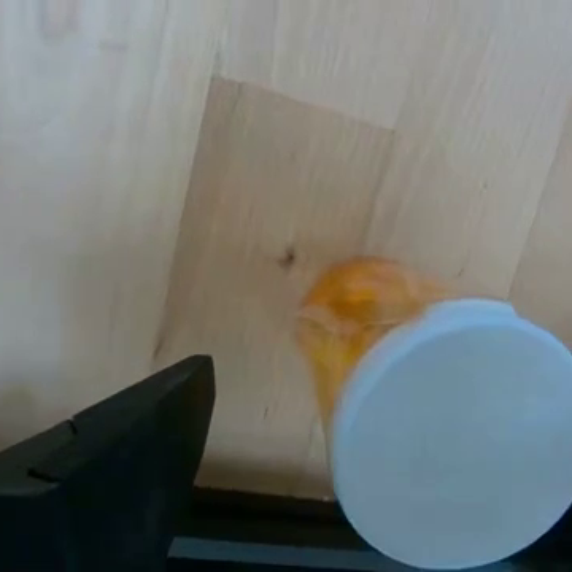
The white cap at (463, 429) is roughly 0.046 meters across.
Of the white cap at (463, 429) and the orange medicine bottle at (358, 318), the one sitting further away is the orange medicine bottle.
